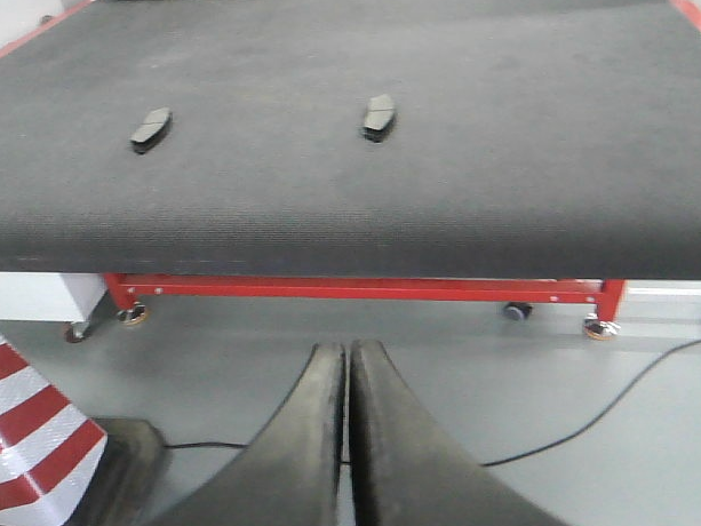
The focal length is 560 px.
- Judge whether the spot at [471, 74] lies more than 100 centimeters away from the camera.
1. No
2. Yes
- 1
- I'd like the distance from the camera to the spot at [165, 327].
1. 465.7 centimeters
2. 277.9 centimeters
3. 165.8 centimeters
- 3
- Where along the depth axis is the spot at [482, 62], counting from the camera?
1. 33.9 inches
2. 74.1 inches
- 1
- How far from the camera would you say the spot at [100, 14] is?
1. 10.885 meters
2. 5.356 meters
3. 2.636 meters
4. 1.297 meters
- 4
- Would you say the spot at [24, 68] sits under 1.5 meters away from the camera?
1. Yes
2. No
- 1
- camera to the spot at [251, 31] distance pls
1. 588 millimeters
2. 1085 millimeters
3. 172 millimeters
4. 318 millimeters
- 2
